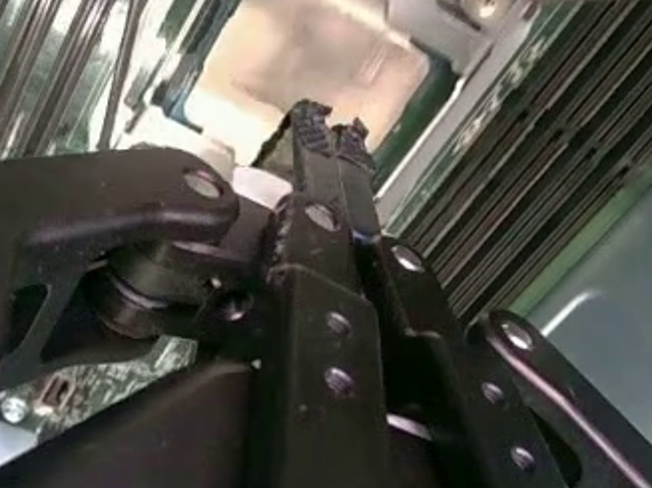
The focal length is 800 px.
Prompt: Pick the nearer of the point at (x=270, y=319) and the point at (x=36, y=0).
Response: Should be the point at (x=270, y=319).

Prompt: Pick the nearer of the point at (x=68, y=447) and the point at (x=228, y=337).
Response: Should be the point at (x=68, y=447).

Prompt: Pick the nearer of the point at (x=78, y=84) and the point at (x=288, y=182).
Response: Should be the point at (x=288, y=182).

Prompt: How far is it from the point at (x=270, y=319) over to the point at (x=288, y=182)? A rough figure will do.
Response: That's roughly 5 cm.

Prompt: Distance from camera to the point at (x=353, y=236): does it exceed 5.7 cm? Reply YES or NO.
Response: YES.

